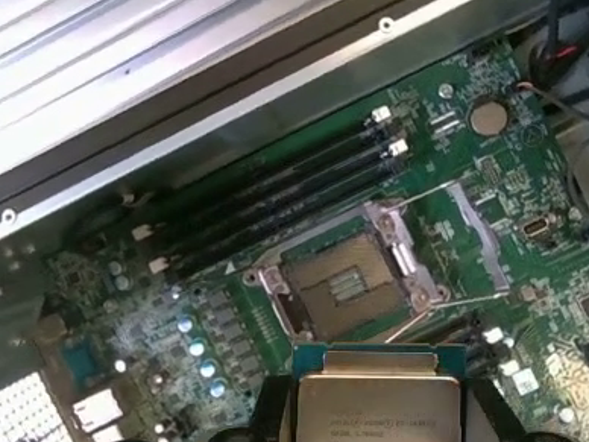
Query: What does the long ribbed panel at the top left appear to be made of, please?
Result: It appears to be made of silver-coloured metal.
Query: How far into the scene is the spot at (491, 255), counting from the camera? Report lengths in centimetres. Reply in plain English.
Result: Roughly 33.3 centimeters from the viewpoint.
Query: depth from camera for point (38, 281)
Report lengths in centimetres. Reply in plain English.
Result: Roughly 30.8 centimeters from the viewpoint.
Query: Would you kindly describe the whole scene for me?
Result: A green computer circuit board sits inside a metal case, with an open processor socket near the middle and a row of long dark memory slots beside it. At the bottom edge, dark gripper fingers hold a processor with a metal top. Small electronic components, a round coin-like battery and some cables are visible around the board.
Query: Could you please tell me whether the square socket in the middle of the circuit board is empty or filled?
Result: Empty, with its contacts exposed.
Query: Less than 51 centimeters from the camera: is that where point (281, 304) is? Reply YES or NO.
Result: YES
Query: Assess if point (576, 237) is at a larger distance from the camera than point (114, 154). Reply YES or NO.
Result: YES
